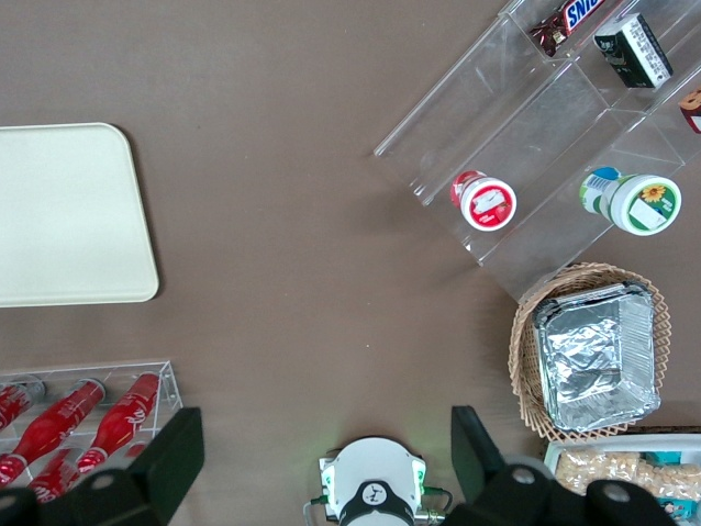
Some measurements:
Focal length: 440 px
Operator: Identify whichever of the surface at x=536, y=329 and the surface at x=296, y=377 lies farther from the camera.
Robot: the surface at x=296, y=377
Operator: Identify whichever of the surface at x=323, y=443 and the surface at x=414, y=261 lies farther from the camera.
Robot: the surface at x=323, y=443
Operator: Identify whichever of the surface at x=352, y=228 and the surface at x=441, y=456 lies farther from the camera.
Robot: the surface at x=441, y=456
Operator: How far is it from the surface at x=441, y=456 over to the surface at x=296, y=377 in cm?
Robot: approximately 30.3cm
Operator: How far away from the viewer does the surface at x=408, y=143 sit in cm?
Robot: approximately 58.1cm
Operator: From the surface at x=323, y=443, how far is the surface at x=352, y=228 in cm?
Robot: approximately 38.4cm
